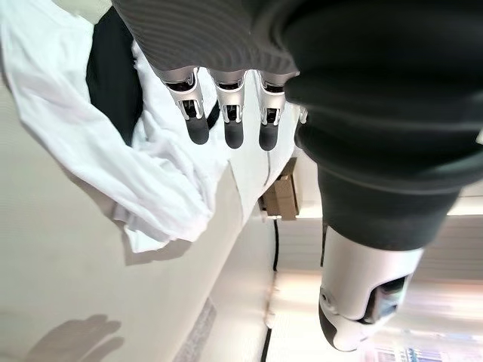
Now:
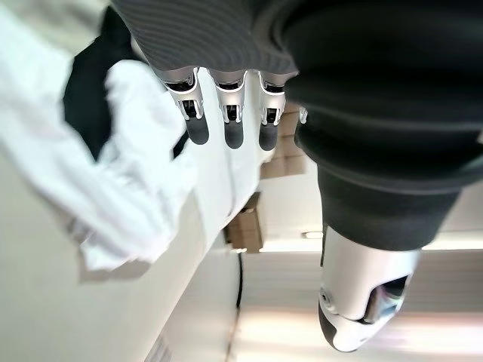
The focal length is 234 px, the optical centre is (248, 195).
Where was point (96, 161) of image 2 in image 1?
[128, 143]
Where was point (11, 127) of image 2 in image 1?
[39, 112]
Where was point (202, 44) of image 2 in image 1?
on the gripper
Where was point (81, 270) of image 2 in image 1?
[127, 251]
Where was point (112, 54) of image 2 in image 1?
hidden
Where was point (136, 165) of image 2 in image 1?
[171, 143]
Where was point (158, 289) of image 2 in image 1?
[201, 264]
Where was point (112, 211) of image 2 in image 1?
[150, 195]
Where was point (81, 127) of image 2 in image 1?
[110, 105]
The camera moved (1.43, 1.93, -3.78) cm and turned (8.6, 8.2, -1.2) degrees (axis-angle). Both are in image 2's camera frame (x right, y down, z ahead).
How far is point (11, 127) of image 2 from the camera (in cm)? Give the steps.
Match in image 1: (39, 112)
Lens distortion: small
Without the rotation = (39, 112) rotated by (-8.6, -8.2, 1.2) degrees = (-16, 135)
Disparity in x = -16 − 11 = -27 px
Pixels from centre = -16 − 248 = -264 px
Depth = (focal length × move right − pixels from centre × move ahead) ÷ disparity = (234 × 1.43 − (-264) × (-3.78)) ÷ (-27) = (334.62 − 997.92) ÷ (-27) = -663.3 ÷ (-27) = 24.6 cm
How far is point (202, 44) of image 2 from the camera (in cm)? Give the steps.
Match in image 1: it moves with the camera, so can't triangulate
Depth by eye ≈ 7.1 cm
